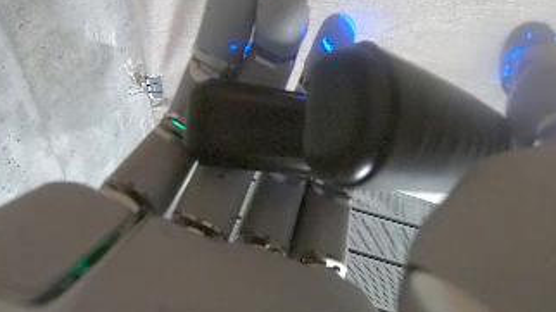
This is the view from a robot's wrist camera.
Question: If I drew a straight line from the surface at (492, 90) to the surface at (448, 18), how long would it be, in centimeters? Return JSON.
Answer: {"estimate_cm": 13.3}

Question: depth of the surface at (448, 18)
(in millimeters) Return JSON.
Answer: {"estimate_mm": 541}

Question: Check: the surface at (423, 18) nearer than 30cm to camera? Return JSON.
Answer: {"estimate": false}

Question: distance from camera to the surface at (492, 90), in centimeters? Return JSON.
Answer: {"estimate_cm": 58.4}

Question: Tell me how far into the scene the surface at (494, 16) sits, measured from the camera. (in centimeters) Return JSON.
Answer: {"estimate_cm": 51.9}

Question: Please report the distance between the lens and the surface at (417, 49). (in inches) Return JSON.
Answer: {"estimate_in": 23.0}

